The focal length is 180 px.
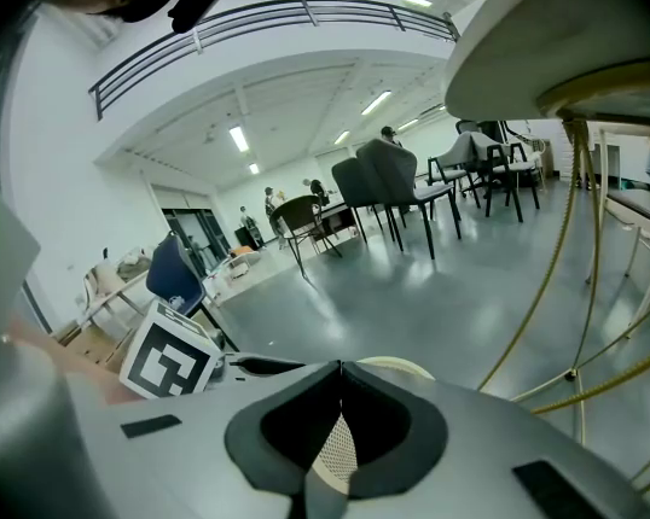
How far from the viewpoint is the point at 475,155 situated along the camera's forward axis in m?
1.33

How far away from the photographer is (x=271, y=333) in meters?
1.22

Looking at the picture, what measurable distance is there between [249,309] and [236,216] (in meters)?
4.35

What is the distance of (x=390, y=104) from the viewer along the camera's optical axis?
4270 millimetres

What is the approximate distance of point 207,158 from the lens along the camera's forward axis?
12.421 feet

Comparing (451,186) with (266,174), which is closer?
(451,186)

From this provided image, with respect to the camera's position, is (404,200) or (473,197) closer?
(404,200)

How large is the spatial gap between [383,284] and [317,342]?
0.57m

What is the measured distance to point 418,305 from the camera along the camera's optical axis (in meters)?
0.85

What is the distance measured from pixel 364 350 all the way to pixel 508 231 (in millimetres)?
1457

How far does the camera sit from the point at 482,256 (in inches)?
37.29

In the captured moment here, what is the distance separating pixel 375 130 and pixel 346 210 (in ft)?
14.33

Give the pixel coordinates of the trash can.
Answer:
(392, 361)

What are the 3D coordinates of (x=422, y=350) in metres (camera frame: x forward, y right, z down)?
(0.623, 0.388, 0.366)

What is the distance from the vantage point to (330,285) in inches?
58.09

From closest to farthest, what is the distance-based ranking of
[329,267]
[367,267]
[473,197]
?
[367,267] < [329,267] < [473,197]

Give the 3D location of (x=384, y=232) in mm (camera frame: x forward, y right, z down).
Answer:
(2102, 709, -331)

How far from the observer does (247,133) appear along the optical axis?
11.656 feet
